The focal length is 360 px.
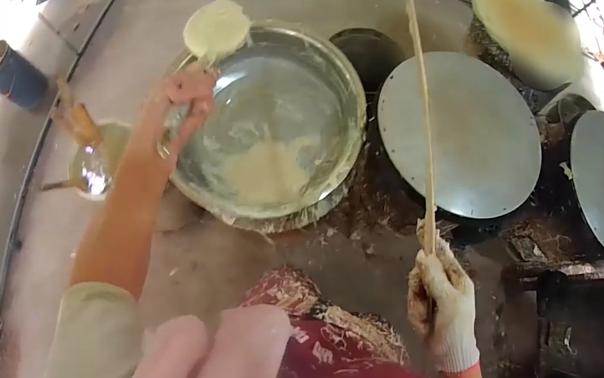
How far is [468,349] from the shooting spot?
0.36 meters

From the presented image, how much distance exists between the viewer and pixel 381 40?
1195 millimetres

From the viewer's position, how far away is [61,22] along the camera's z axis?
1.89 m

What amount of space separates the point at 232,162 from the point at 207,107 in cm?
56.5

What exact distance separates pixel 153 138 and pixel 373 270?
1.23 meters

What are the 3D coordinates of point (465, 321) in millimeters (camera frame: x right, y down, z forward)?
(191, 143, 362)

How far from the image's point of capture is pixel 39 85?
1.71 meters

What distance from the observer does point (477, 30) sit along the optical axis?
2.986 feet

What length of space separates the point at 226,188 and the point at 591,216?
92.7 centimetres

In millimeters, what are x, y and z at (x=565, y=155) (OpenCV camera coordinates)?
(645, -111, 707)

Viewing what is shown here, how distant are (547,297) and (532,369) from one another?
0.29 meters

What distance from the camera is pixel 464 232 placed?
1.08 m

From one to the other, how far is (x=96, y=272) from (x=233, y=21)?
1.361 ft

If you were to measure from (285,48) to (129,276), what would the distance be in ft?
2.56

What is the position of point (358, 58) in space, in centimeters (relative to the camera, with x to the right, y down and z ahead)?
(22.9, -52.5, 136.6)

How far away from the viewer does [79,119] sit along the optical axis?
0.94m

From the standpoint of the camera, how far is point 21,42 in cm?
181.5

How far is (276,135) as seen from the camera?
986 millimetres
